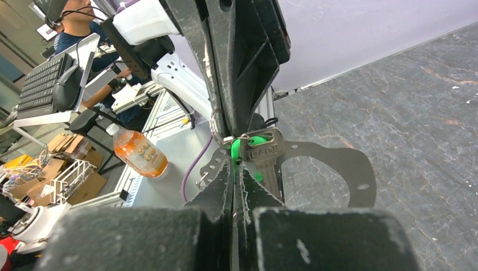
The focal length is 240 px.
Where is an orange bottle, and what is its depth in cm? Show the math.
Location: (136, 152)
Edge pixels: (107, 127), (163, 171)
Size in pixels = √((163 − 107)² + (171 − 127)²) = 71 px
Real size ≈ 20.0 cm
Distance from the camera = focal length × real size ÷ size in pixels = 240 × 20.0 ÷ 71 = 67.6 cm
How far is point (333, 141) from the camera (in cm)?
53.8
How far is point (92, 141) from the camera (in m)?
3.004
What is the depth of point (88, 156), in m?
2.772
